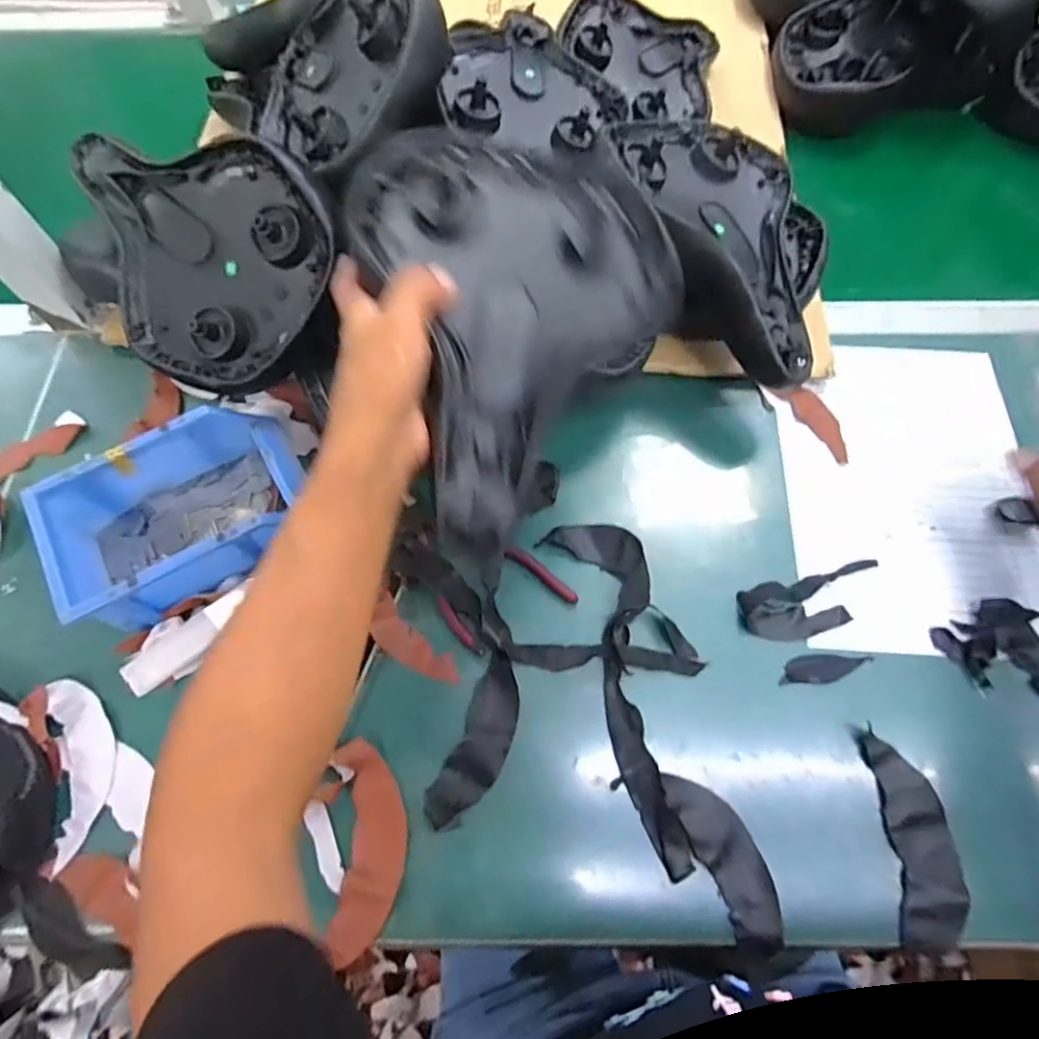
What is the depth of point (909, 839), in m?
0.39
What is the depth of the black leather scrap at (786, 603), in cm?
45.9
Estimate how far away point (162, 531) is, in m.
0.41
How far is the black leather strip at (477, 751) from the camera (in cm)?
41.3
